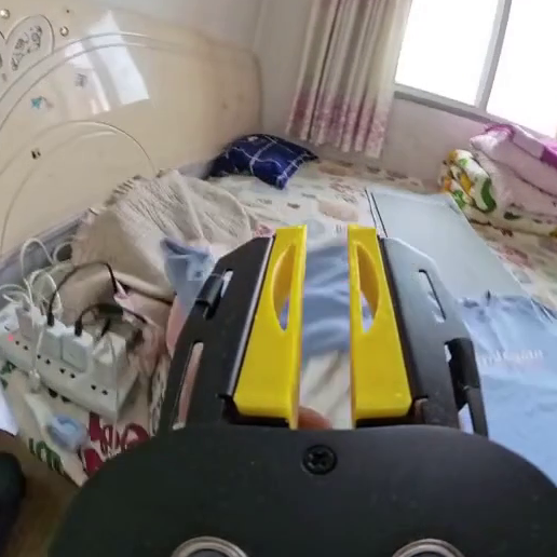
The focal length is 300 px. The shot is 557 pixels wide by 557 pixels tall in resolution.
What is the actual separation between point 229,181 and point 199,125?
0.948 feet

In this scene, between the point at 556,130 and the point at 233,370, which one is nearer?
the point at 233,370

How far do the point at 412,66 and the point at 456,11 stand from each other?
55.2 centimetres

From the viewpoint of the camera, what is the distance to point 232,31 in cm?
132.8

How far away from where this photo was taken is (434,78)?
5.285ft

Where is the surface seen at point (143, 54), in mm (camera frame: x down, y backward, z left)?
(-706, -780, 487)

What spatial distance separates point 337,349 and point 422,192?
1.682 metres

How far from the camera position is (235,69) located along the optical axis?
143.6cm

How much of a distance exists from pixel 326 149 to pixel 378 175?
1.311 feet

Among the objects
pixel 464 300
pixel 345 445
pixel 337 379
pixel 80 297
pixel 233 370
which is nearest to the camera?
pixel 345 445

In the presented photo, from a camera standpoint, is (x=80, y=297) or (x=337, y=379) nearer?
(x=337, y=379)

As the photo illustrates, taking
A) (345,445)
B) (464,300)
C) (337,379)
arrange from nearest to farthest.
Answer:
(345,445) → (337,379) → (464,300)

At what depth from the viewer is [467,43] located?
139.8 centimetres

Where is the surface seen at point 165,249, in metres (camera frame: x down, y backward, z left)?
(-0.053, -0.618, 0.237)

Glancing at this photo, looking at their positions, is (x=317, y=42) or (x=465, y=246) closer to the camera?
(x=465, y=246)

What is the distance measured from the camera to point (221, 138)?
1.441 metres

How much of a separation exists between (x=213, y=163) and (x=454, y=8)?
1.976 meters

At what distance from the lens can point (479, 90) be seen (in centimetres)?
155.0

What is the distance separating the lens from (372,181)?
172.2 centimetres

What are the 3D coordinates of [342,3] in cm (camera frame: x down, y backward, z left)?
(-163.4, -129.7, -33.2)

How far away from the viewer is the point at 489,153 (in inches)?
47.60

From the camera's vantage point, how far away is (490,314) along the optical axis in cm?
69.1

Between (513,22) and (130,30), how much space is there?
2.441m
